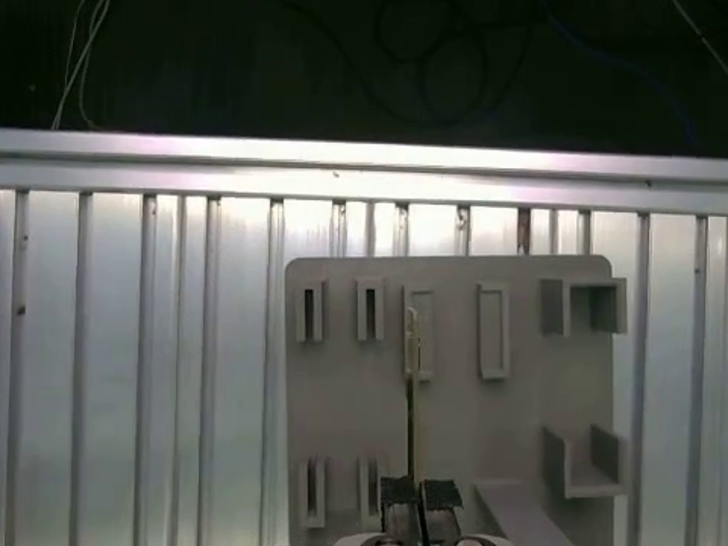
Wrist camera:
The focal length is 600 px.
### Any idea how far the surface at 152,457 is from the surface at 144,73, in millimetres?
Roughly 1025 millimetres

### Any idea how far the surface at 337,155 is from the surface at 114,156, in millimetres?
Roughly 140 millimetres

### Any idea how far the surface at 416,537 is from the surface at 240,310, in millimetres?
Roughly 271 millimetres

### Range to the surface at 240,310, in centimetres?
Roughly 38.3 centimetres

